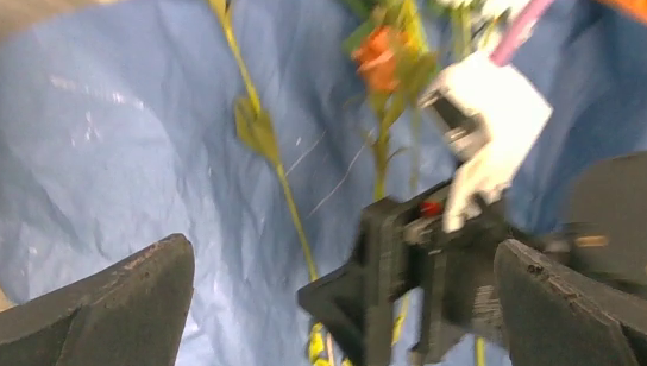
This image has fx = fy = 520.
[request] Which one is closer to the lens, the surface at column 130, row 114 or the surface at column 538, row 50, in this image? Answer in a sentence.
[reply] Looking at the surface at column 130, row 114 and the surface at column 538, row 50, what sits nearer the lens is the surface at column 130, row 114.
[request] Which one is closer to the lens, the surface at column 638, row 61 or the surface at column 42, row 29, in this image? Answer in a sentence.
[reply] Looking at the surface at column 638, row 61 and the surface at column 42, row 29, what sits nearer the lens is the surface at column 42, row 29.
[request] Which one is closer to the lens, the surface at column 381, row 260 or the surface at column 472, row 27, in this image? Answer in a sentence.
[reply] Looking at the surface at column 381, row 260 and the surface at column 472, row 27, what sits nearer the lens is the surface at column 381, row 260.
